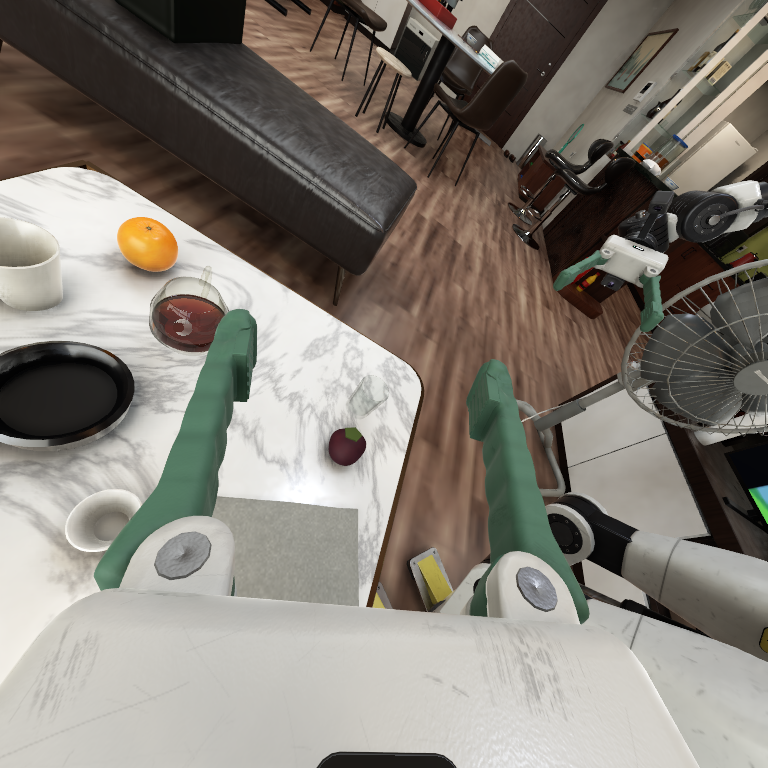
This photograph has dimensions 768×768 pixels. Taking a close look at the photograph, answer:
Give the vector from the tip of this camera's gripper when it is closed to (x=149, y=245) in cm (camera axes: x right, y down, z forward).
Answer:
(-33.2, -18.8, 27.8)

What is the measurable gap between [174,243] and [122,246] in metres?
0.07

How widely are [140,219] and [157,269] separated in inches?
2.71

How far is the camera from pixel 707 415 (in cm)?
90.1

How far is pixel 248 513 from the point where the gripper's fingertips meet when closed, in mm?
319

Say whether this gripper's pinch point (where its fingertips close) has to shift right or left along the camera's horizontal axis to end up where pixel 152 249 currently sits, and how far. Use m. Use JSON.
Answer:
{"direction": "left", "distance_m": 0.331}

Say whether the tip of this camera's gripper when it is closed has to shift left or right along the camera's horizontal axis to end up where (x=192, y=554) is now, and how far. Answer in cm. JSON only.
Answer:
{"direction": "left", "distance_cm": 3.0}

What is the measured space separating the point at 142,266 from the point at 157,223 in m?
0.07

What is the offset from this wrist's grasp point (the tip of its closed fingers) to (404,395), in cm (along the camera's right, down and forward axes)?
(4.9, 3.6, 45.5)

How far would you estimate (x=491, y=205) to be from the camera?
10.818 ft

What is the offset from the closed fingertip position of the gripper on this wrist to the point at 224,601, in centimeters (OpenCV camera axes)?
(-1.8, 4.8, -12.6)

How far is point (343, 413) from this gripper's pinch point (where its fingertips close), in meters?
0.37

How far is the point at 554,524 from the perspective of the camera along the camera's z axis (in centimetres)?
54.8

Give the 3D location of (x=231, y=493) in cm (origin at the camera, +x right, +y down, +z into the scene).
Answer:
(-19.2, 13.8, 39.5)

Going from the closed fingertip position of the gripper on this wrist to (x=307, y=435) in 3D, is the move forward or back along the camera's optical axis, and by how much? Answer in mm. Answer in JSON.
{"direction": "forward", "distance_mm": 309}

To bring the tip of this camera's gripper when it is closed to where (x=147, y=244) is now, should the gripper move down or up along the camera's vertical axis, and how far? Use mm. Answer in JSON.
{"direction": "up", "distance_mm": 189}

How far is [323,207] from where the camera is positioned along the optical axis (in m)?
1.03

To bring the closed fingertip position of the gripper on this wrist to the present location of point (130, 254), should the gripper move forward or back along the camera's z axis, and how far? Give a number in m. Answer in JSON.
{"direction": "forward", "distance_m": 0.280}

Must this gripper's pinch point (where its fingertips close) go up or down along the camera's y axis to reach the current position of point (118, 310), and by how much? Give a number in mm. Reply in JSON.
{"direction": "up", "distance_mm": 91}

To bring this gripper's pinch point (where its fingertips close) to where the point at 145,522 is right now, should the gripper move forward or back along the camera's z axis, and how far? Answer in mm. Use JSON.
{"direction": "back", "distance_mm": 109}
